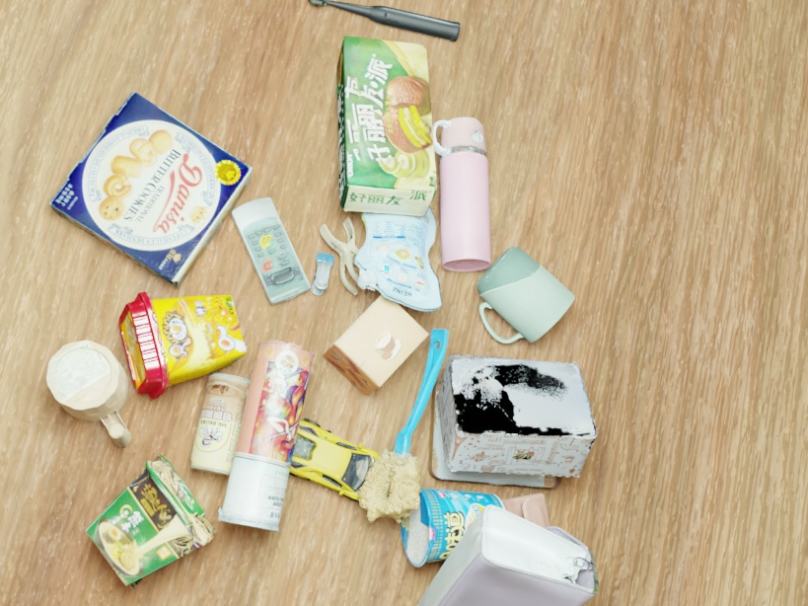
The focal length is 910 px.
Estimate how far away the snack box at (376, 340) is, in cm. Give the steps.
Edge pixels: (407, 311), (345, 377)
Physical span across the line of sight: about 11.3 cm
Span in pixels = sqrt((407 - 345)^2 + (377 - 311)^2) = 91 px
Depth = focal length * physical span / span in pixels = 910 * 11.3 / 91 = 113.0 cm
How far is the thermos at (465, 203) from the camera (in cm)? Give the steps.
Edge pixels: (458, 117), (469, 272)
Physical span across the line of sight: about 20.5 cm
Span in pixels = sqrt((469 - 458)^2 + (272 - 117)^2) = 155 px
Depth = focal length * physical span / span in pixels = 910 * 20.5 / 155 = 120.4 cm
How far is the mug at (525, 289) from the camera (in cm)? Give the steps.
Edge pixels: (484, 271), (548, 330)
Physical span across the line of sight: about 11.4 cm
Span in pixels = sqrt((548 - 484)^2 + (330 - 271)^2) = 87 px
Depth = focal length * physical span / span in pixels = 910 * 11.4 / 87 = 119.2 cm
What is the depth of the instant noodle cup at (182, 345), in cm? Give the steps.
Edge pixels: (123, 345), (246, 345)
Physical span across the line of sight: about 14.6 cm
Span in pixels = 246 - 123 = 123 px
Depth = focal length * physical span / span in pixels = 910 * 14.6 / 123 = 108.0 cm
